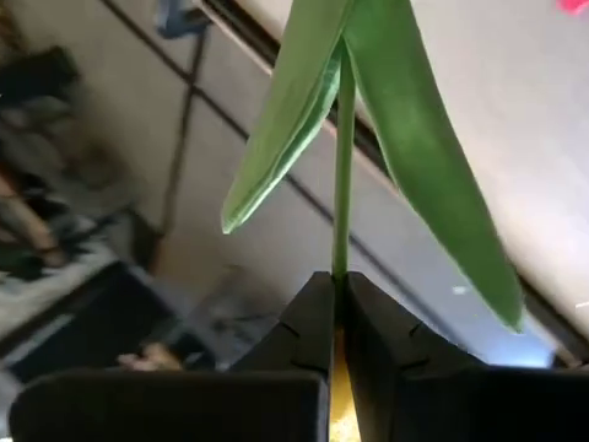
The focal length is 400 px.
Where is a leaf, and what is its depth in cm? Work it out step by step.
Position in the image: (394, 77)
Endpoints: (396, 181), (464, 154)
Span in pixels = √((464 − 396)² + (181 − 154)²) = 73 px
True span ≈ 1.5 cm
Distance from the camera = focal length × true span ÷ span in pixels = 400 × 1.5 ÷ 73 = 8.2 cm
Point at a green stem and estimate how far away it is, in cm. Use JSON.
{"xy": [345, 122], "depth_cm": 9.5}
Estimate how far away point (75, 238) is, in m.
3.301
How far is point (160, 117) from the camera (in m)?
2.462
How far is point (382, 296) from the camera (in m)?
0.088
